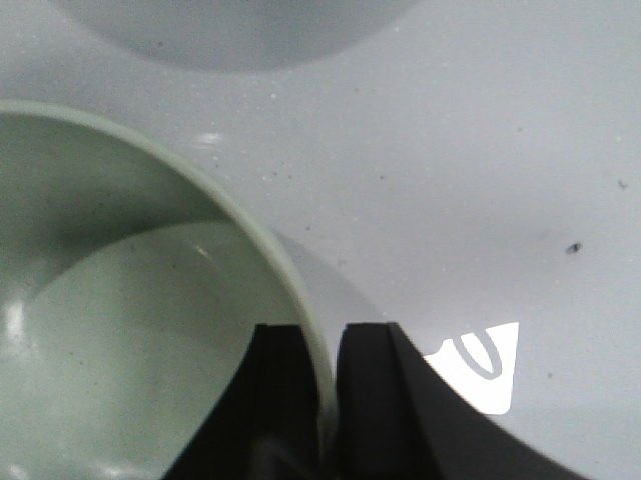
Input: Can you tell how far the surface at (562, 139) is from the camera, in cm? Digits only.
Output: 14.6
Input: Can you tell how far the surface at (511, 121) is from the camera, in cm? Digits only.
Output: 14.7
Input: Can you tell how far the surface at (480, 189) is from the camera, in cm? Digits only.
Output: 15.0
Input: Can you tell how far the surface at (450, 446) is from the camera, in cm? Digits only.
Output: 7.1
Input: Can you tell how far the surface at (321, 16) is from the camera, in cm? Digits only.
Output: 14.8
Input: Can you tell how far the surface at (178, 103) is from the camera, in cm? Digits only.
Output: 15.4
